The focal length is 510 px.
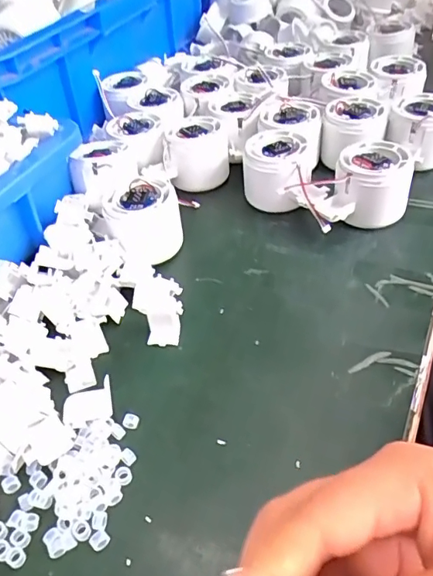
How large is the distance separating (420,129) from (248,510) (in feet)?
1.165

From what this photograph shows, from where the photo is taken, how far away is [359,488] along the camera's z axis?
0.166 meters

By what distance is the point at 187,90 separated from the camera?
53.3 cm

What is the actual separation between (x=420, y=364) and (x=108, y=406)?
0.636 ft

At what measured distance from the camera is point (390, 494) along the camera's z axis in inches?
6.48

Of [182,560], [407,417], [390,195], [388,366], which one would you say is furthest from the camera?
[390,195]

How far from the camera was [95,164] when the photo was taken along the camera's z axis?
1.386 feet

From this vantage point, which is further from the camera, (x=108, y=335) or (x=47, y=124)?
(x=47, y=124)

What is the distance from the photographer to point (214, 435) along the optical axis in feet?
0.959

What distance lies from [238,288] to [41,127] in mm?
198

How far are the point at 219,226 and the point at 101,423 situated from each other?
21.2cm

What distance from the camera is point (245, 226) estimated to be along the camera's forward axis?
44.3 cm

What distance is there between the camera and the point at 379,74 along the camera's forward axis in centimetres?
52.1

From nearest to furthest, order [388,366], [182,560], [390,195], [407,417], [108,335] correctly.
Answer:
[182,560], [407,417], [388,366], [108,335], [390,195]

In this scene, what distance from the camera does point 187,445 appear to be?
29.0cm

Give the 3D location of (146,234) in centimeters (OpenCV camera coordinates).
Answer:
(-5.4, -4.1, 38.9)

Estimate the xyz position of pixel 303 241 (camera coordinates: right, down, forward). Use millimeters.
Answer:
(71, -38, 421)

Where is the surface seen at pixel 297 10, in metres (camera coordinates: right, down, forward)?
(0.102, -0.353, 0.663)

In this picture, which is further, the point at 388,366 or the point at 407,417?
the point at 388,366

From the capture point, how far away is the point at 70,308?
0.366 meters

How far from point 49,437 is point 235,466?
108mm

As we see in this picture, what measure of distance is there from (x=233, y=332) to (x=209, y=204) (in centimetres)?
16.1
